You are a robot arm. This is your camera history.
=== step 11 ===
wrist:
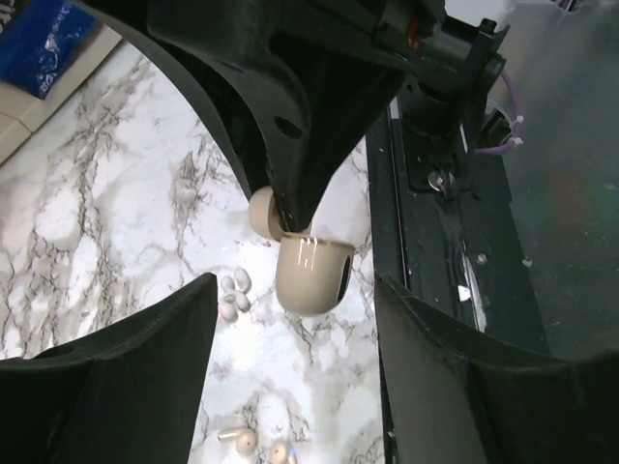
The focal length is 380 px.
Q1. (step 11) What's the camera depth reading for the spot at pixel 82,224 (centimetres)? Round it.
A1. That's 40 cm.

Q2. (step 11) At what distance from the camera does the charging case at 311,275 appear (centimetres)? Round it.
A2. The charging case at 311,275 sits about 13 cm away.

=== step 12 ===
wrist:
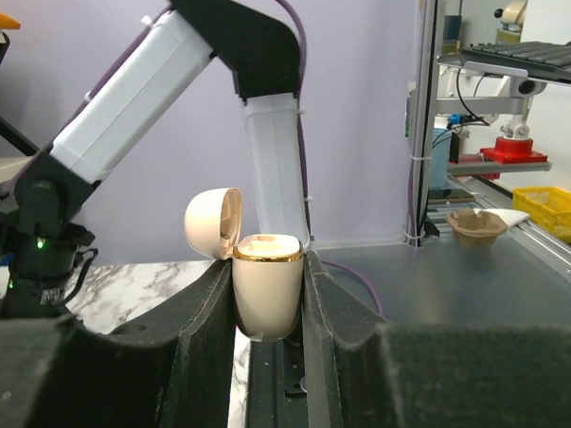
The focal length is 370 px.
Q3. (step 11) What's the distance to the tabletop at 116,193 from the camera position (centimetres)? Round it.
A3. The camera is 42 cm from the tabletop at 116,193.

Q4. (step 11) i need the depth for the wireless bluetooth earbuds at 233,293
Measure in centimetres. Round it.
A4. Depth: 36 cm.

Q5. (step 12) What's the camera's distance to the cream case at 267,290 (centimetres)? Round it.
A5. About 12 cm from the camera.

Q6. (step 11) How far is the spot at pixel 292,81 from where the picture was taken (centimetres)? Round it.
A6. It's about 8 cm away.

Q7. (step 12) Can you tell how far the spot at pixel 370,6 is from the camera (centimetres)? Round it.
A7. It's about 63 cm away.

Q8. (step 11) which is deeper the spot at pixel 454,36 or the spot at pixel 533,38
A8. My answer is the spot at pixel 533,38.

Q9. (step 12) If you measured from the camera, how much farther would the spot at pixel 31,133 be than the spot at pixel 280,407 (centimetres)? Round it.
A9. The spot at pixel 31,133 sits 28 cm further back.

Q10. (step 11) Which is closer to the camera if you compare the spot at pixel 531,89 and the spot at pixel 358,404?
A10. Should be the spot at pixel 358,404.

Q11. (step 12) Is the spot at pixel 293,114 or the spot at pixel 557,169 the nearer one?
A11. The spot at pixel 293,114, by the look of it.

